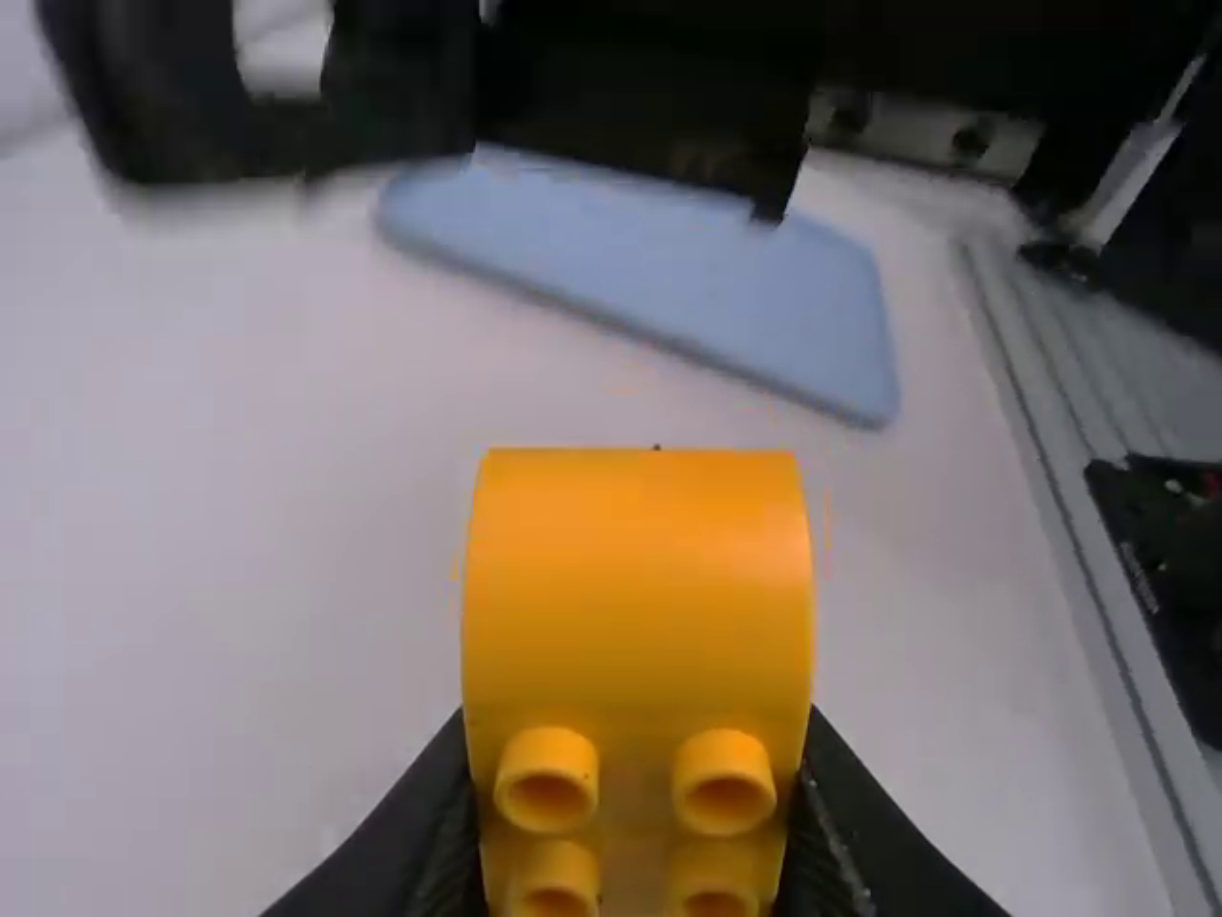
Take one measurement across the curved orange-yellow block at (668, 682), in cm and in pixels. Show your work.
True size ≈ 3.3 cm
Opposite edges: (463, 682), (812, 682)
Size in the image = 812 - 463 = 349 px
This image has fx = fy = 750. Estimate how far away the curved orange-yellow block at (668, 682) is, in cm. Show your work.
Depth = focal length × true size / size in the image = 750 × 3.3 / 349 = 7.1 cm
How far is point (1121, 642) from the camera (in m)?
0.425
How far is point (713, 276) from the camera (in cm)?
56.7
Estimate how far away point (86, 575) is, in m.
0.265
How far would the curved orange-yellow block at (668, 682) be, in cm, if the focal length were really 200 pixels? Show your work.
Depth = focal length × true size / size in the image = 200 × 3.3 / 349 = 1.9 cm
